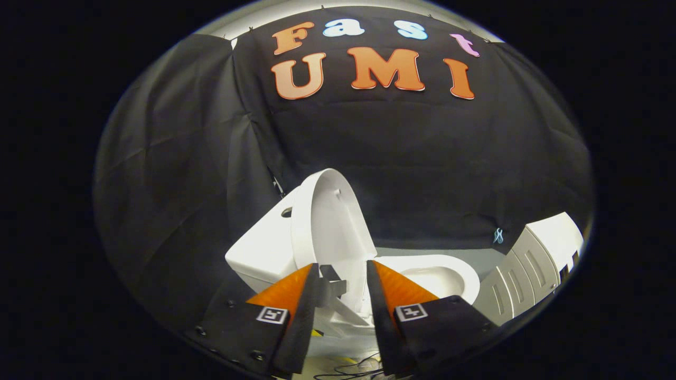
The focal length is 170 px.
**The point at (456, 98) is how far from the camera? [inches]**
approximately 25.2 in

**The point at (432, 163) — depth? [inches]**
approximately 33.9 in

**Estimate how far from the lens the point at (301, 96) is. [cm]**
approximately 79.6 cm

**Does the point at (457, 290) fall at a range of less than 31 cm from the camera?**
no

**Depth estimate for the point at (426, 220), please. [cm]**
approximately 105.2 cm

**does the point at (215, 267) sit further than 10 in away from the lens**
yes

